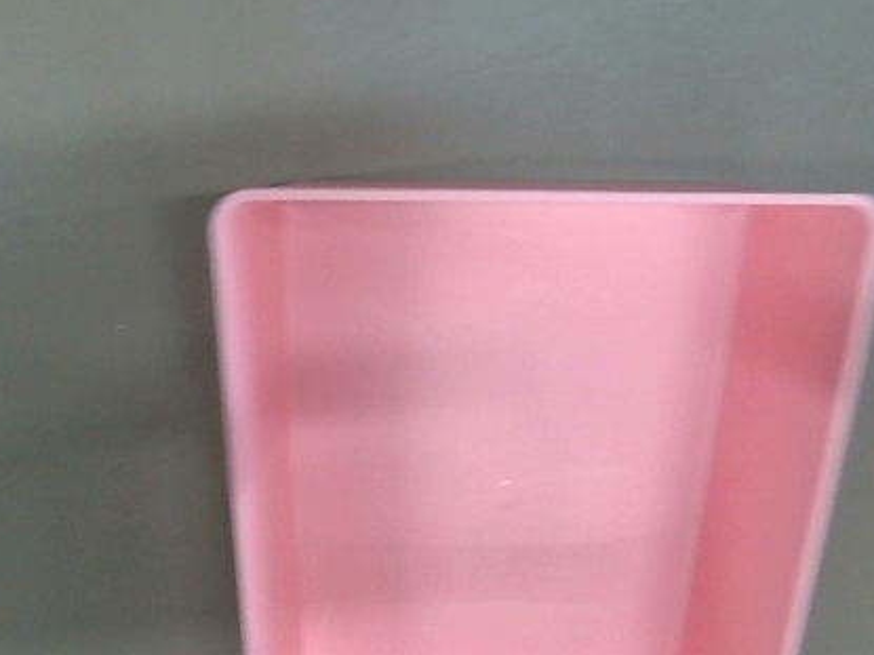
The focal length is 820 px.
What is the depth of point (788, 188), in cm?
37.9
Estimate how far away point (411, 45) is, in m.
0.35
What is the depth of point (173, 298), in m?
0.40
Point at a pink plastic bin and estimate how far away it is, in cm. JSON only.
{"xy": [538, 424], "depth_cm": 42.2}
